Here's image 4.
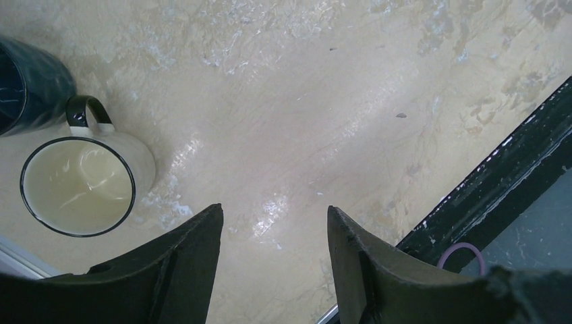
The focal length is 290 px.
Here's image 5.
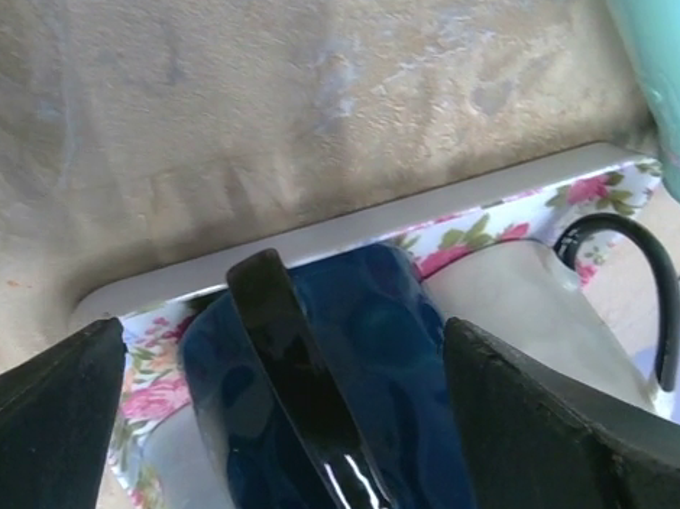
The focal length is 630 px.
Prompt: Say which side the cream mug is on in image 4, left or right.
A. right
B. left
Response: B.

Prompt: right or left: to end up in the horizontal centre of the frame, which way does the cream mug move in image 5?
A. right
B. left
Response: B.

